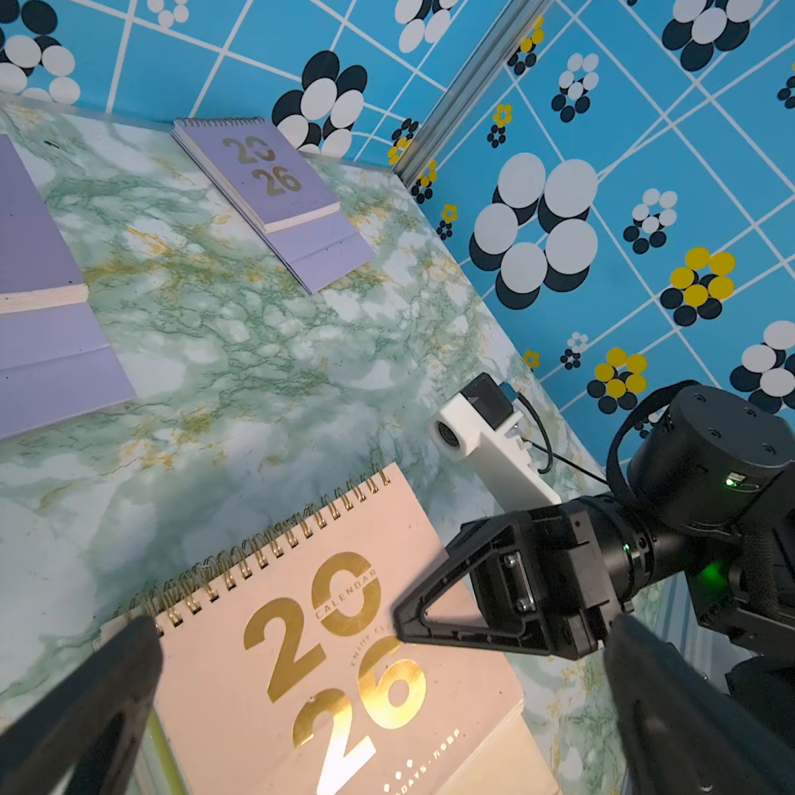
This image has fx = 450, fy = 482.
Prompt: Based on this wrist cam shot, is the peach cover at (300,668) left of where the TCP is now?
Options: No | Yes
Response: Yes

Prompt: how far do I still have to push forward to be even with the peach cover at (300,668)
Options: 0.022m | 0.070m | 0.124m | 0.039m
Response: 0.070m

